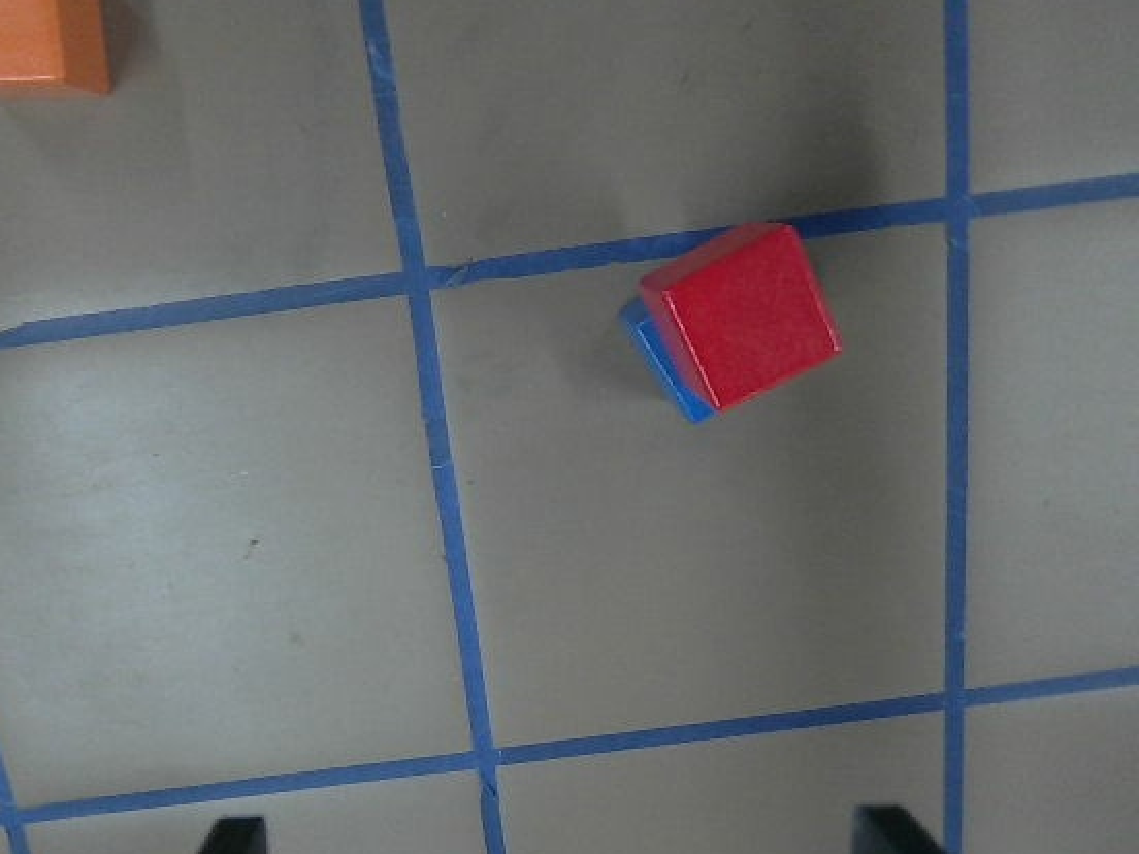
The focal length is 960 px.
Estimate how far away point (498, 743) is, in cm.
48.3
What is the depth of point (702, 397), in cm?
34.5
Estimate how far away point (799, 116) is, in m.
0.40
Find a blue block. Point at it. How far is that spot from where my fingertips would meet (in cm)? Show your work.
Where the fingertips would meet: at (553, 832), depth ≈ 16.0 cm
Blue block: at (636, 320), depth ≈ 38.4 cm
Forward = object depth − fingertip depth = 38.4 − 16.0 = 22.4 cm
Right of the fingertips ≈ 5.0 cm
Down from the fingertips ≈ -12.4 cm
Straight-line distance = √(forward² + right² + down²) = √(22.4² + 5.0² + (-12.4)²) = 26.1 cm
